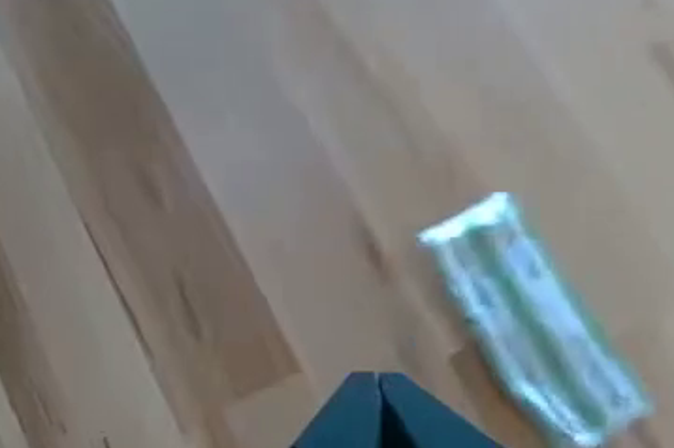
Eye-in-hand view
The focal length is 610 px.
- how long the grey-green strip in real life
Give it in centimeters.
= 9.2
